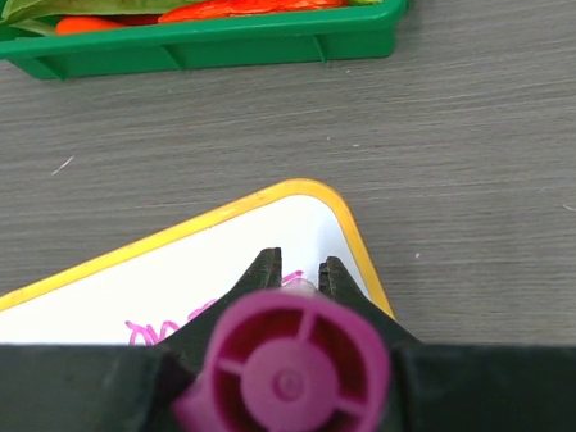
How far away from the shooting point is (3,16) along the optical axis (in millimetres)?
439

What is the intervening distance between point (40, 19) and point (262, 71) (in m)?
0.209

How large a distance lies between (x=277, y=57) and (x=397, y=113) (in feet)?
0.338

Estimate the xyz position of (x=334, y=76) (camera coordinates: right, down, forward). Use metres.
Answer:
(0.035, -0.106, 0.376)

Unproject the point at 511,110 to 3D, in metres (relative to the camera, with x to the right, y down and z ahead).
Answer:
(0.147, -0.070, 0.324)

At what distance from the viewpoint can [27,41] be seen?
0.408 metres

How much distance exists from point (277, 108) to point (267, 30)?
0.064 m

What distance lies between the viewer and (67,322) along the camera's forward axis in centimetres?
22.1

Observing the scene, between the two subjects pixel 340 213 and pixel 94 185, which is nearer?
pixel 340 213

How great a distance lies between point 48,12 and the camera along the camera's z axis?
418mm

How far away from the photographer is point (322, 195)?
19.4 centimetres

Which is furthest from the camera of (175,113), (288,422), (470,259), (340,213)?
(175,113)

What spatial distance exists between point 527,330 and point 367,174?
0.138 metres

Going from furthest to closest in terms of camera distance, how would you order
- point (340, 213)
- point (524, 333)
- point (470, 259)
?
point (470, 259) → point (524, 333) → point (340, 213)

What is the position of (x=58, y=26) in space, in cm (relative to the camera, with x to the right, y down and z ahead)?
(-19.3, -16.0, 42.4)

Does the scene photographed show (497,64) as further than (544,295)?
Yes

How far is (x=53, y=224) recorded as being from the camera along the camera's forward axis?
0.416 meters

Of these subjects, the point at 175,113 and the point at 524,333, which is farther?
the point at 175,113

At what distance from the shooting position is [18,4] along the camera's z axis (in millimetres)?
429

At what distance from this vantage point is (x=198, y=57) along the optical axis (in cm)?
39.6

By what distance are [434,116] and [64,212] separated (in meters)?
0.300

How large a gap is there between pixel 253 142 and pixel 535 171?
197 millimetres

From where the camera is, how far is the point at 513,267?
29.2cm
